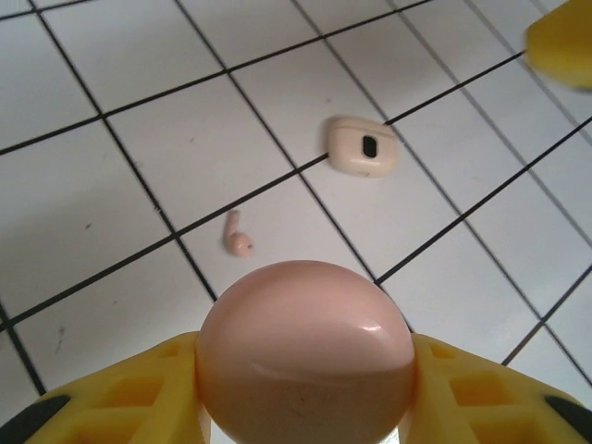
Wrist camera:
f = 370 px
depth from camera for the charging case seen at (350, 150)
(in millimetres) 266
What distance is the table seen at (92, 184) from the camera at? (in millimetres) 233
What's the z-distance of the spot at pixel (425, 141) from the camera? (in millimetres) 316
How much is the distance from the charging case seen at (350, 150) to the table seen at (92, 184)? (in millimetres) 175
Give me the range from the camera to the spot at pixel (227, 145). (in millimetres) 267
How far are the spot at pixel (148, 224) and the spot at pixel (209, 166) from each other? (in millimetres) 58
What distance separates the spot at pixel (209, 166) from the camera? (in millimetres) 258
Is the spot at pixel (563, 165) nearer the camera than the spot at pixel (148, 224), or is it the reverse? spot at pixel (148, 224)
